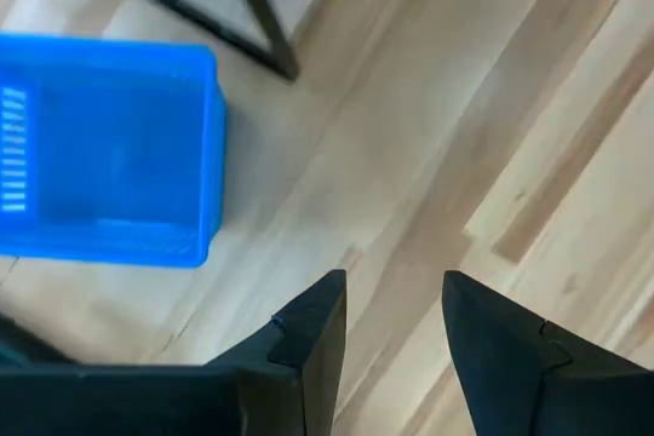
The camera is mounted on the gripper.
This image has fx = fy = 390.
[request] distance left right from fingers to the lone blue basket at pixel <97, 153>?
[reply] 18.9 cm to the left
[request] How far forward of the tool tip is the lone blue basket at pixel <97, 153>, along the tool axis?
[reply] about 16.0 cm
